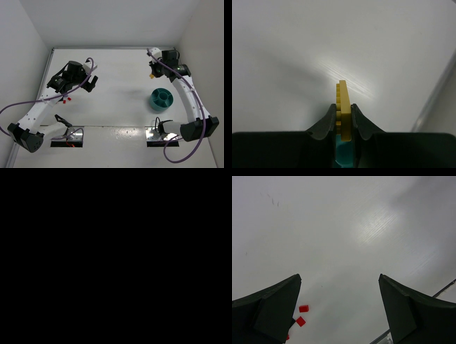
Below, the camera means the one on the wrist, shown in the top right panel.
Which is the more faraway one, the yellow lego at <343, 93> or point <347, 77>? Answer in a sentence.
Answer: Out of the yellow lego at <343, 93> and point <347, 77>, the one further from the camera is point <347, 77>.
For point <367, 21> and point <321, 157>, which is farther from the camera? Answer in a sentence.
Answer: Between point <367, 21> and point <321, 157>, the one lying at greater depth is point <367, 21>.
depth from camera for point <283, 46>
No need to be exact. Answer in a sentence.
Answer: The distance from the camera to point <283, 46> comes out to 36 centimeters.
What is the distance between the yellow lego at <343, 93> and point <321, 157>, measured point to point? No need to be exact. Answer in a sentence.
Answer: The 3D distance between the yellow lego at <343, 93> and point <321, 157> comes to 10 centimeters.
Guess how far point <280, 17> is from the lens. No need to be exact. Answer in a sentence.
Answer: The distance from the camera to point <280, 17> is 35 centimeters.
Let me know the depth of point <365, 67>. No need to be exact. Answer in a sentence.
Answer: Point <365, 67> sits 40 centimeters from the camera.
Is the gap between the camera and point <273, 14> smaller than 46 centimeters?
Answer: yes
